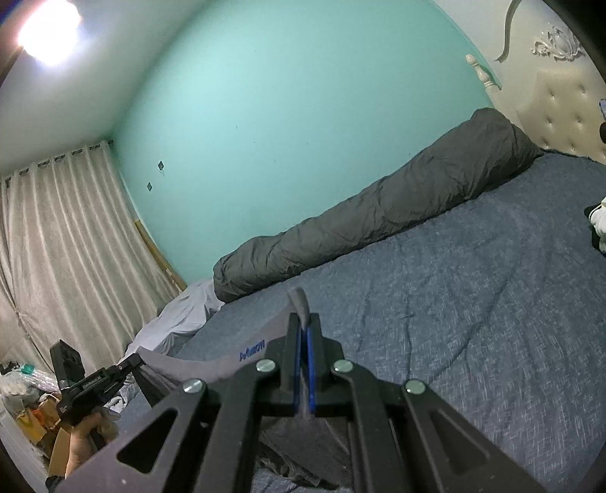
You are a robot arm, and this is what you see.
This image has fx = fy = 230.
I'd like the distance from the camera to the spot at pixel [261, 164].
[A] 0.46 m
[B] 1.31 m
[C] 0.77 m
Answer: [B]
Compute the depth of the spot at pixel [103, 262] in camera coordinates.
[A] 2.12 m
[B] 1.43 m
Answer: [B]
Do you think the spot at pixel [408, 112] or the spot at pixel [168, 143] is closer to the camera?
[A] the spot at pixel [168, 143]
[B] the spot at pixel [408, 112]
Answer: [B]
